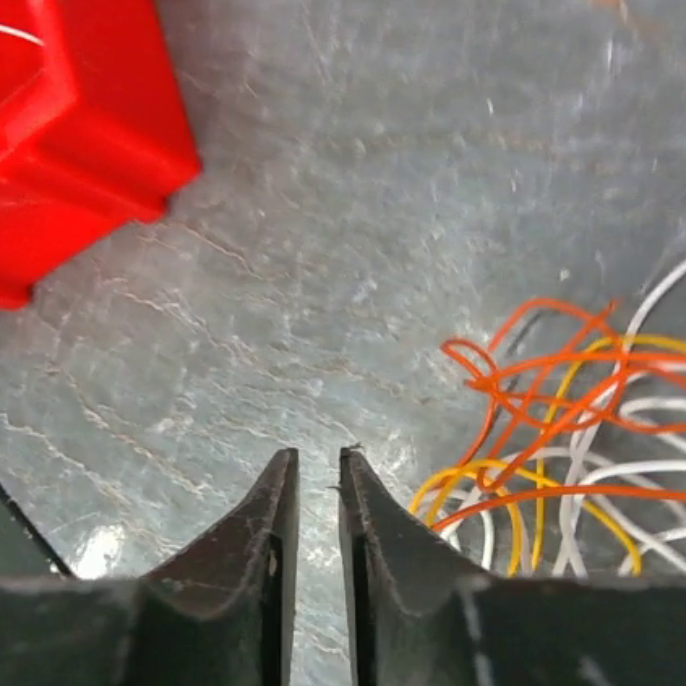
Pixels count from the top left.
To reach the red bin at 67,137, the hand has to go left.
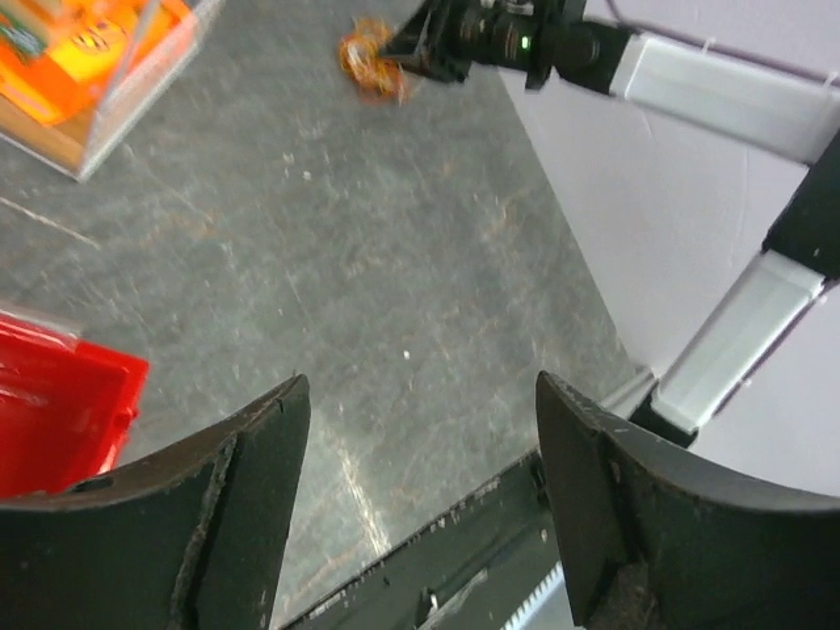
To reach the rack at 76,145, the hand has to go left.
